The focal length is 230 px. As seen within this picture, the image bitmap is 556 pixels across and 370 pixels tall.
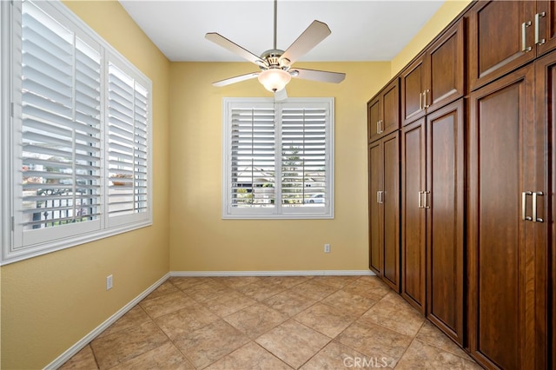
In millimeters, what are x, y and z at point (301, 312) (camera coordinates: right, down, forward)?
(231, 1278, 2316)

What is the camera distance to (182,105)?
327 centimetres

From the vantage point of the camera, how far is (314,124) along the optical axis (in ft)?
10.8

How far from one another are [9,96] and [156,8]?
1631 millimetres

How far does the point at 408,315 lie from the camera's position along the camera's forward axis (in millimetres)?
2234

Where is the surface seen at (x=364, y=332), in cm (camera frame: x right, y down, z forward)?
(75, 127, 200)

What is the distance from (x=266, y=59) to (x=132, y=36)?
176 cm

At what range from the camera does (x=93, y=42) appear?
191cm

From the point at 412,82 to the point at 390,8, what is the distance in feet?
2.61

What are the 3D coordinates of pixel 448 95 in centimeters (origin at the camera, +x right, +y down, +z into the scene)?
(130, -69, 176)

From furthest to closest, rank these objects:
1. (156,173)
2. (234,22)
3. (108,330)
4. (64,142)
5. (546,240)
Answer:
(156,173) → (234,22) → (108,330) → (64,142) → (546,240)

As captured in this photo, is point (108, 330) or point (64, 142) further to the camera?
point (108, 330)

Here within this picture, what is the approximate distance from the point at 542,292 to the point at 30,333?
2.91 m

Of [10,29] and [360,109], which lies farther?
[360,109]

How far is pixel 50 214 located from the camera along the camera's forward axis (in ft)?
5.14

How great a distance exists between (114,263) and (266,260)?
5.92 feet

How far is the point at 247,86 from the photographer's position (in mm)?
3266

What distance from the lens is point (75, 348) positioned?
1.74 metres

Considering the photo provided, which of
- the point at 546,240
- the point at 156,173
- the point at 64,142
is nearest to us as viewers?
the point at 546,240

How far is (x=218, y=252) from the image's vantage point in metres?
3.27

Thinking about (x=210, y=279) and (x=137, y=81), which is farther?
(x=210, y=279)

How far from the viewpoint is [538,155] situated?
3.85 ft

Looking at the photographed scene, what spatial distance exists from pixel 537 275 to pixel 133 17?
382cm
